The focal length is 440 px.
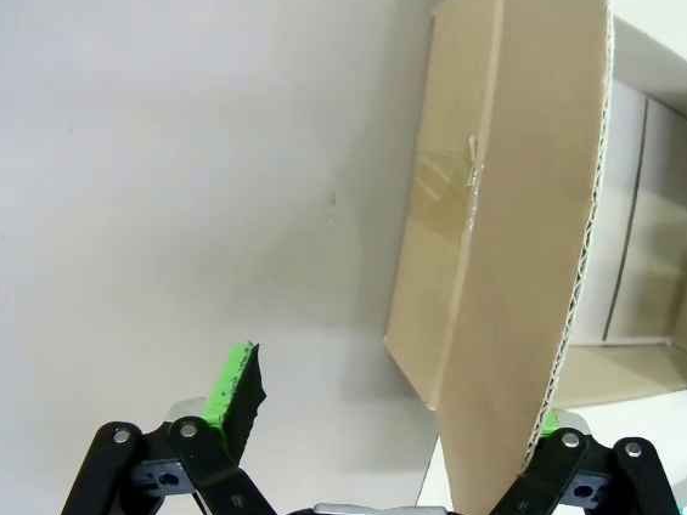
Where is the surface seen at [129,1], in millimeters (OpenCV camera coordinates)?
(-149, -177, 245)

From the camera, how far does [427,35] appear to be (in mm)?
288

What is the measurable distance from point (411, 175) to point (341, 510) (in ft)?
0.827

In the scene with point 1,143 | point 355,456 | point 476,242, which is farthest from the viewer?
point 355,456

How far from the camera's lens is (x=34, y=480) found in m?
0.298

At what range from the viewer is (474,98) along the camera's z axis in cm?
20.4

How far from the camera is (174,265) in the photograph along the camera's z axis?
289 mm

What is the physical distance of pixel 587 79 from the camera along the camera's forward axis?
103mm

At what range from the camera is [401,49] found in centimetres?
28.7

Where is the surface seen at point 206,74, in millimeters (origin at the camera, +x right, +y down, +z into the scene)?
(-92, -122, 268)

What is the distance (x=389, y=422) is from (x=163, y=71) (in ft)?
1.037

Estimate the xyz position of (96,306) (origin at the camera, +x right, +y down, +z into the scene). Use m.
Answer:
(-0.178, 0.036, 0.284)

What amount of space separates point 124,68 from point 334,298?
22.0cm

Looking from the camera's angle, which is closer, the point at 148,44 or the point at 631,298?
the point at 148,44

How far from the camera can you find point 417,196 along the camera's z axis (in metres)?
0.287

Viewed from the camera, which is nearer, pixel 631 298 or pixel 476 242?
pixel 476 242

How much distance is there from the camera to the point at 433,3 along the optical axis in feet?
0.930

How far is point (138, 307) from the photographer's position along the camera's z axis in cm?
29.0

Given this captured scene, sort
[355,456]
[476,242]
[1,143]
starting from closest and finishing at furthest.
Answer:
1. [476,242]
2. [1,143]
3. [355,456]

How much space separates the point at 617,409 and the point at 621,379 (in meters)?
0.046

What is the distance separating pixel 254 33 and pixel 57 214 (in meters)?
0.186

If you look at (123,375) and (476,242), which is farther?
(123,375)

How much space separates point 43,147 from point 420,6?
0.289 m
